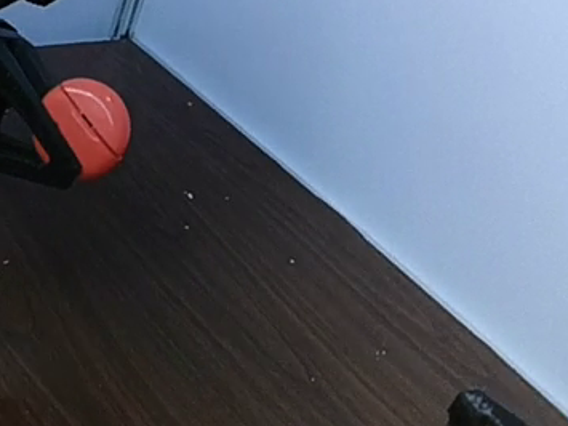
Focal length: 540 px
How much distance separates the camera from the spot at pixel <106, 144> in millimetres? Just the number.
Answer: 252
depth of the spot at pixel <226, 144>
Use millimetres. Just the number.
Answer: 734
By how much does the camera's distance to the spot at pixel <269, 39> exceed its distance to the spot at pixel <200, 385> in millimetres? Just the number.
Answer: 306
